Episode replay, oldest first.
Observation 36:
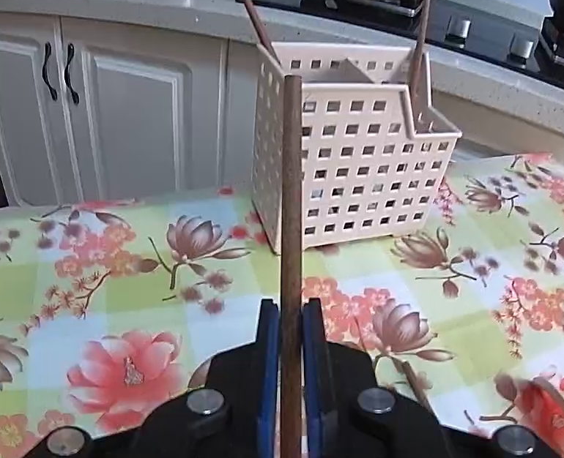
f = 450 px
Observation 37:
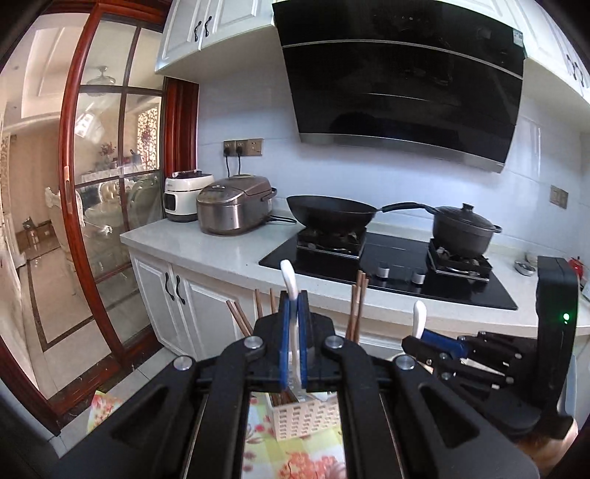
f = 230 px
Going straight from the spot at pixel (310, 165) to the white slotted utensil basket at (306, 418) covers 99 cm.
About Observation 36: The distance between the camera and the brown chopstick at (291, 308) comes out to 12 cm.
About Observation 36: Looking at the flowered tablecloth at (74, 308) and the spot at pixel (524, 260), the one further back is the spot at pixel (524, 260).
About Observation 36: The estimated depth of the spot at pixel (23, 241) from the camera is 33 cm.
